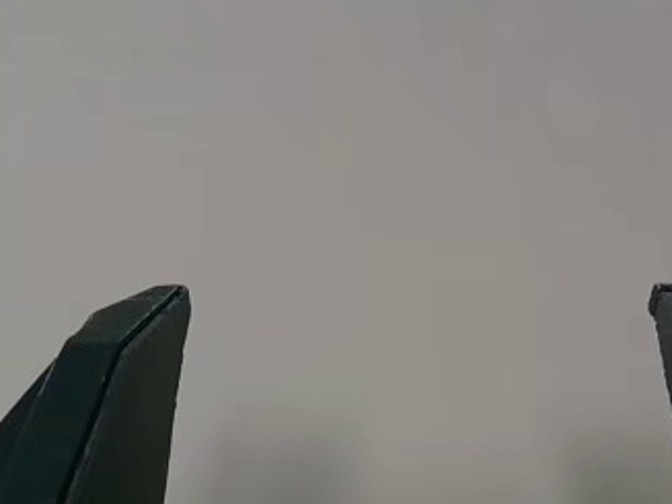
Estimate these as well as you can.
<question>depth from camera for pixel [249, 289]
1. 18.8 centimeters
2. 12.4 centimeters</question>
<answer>1. 18.8 centimeters</answer>
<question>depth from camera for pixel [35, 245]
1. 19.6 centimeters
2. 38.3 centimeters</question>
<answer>1. 19.6 centimeters</answer>
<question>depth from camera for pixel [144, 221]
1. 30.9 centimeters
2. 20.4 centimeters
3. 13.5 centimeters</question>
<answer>2. 20.4 centimeters</answer>
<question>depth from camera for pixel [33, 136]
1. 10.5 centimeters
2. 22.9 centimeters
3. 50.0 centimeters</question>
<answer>2. 22.9 centimeters</answer>
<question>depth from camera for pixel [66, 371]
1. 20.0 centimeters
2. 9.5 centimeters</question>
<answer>2. 9.5 centimeters</answer>
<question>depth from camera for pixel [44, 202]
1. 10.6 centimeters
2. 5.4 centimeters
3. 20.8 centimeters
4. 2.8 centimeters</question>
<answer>3. 20.8 centimeters</answer>
